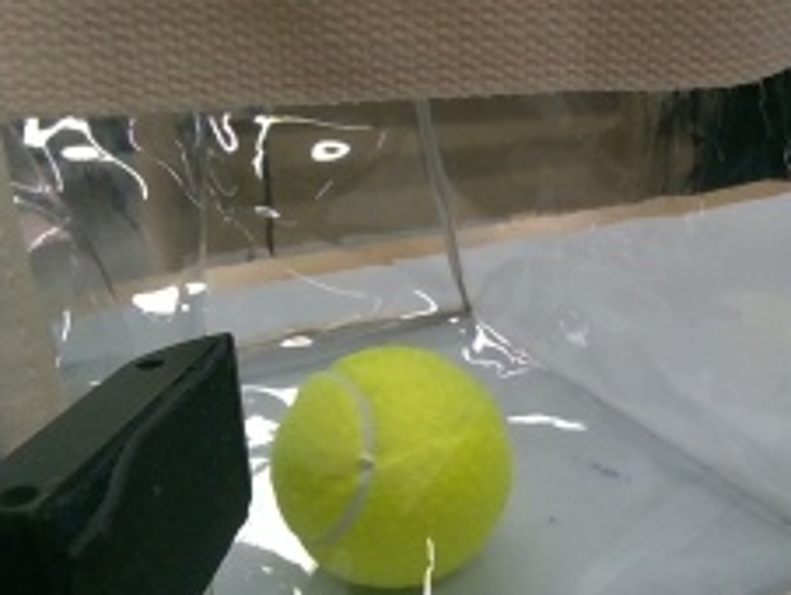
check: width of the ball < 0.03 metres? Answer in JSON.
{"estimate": false}
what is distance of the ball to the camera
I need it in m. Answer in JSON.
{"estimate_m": 0.200}
